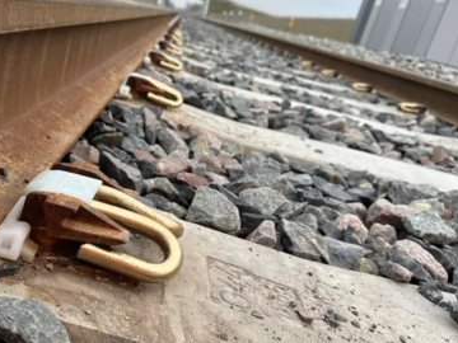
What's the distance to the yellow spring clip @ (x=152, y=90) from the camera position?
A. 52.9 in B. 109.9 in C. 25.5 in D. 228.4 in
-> A. 52.9 in
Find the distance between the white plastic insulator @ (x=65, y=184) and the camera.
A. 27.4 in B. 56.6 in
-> A. 27.4 in
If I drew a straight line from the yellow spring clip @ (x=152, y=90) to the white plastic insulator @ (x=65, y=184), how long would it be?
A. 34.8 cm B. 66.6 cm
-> B. 66.6 cm
